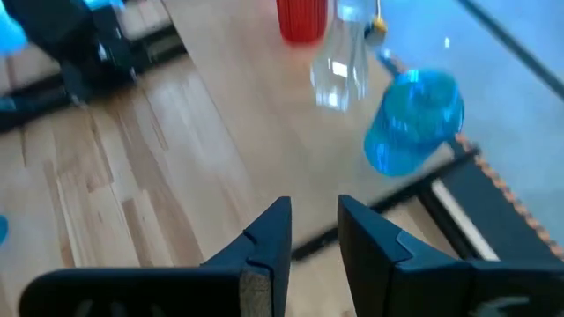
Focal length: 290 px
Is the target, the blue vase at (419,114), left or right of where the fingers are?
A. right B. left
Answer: A. right
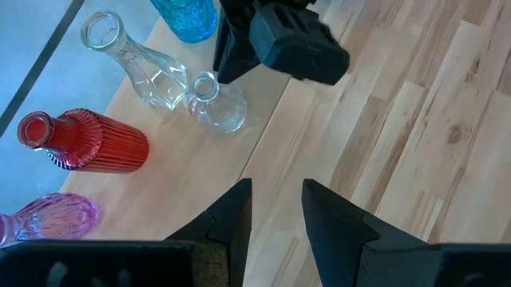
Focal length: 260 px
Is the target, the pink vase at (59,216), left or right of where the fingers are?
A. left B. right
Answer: A. left
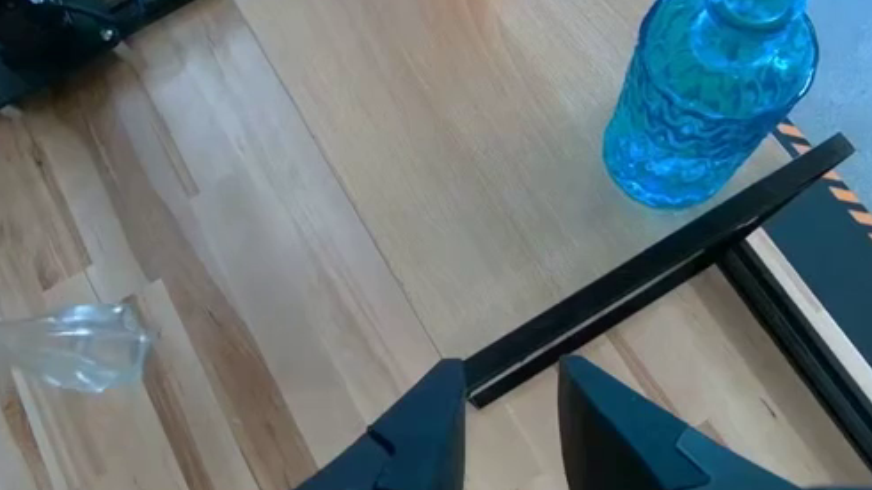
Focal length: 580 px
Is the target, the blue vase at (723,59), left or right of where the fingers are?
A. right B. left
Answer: A. right
